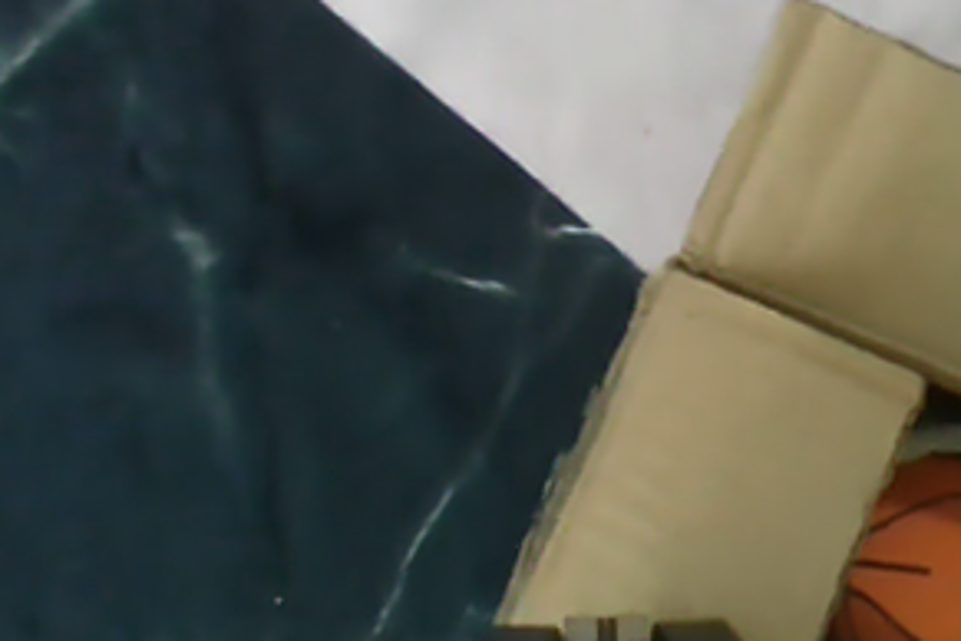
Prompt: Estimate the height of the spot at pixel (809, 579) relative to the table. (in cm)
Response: 14.6

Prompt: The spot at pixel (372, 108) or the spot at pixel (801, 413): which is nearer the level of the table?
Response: spot at pixel (372, 108)

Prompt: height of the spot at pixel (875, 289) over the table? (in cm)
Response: 14.6

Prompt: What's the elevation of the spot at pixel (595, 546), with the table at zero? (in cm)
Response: 14.2

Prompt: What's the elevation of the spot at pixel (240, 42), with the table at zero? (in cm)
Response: 0.0

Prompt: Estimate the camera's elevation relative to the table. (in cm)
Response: 42.0

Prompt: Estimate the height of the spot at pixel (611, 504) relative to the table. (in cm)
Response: 14.2

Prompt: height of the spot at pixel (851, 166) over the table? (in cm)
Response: 15.4

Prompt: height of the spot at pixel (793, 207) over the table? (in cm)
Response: 14.9

